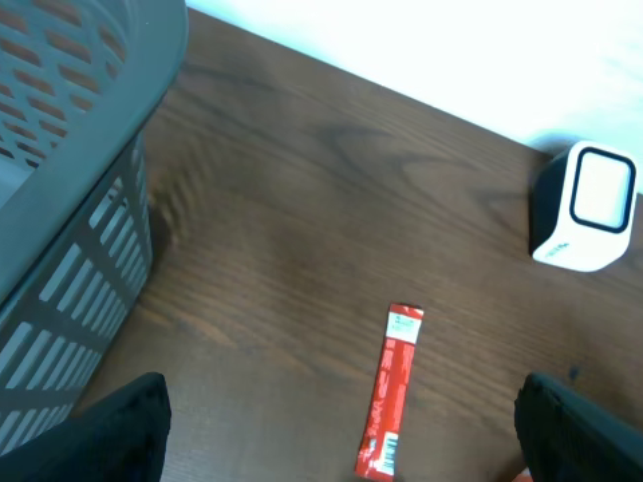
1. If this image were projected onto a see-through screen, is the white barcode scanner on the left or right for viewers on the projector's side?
right
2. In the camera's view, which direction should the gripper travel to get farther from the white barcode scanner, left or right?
left
